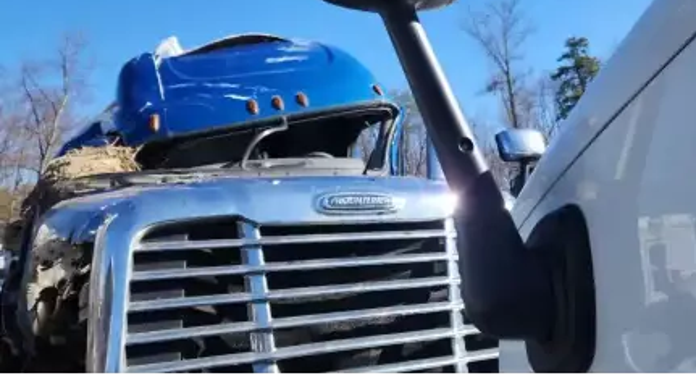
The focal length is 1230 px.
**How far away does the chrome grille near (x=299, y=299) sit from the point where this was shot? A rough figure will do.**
approximately 10 ft

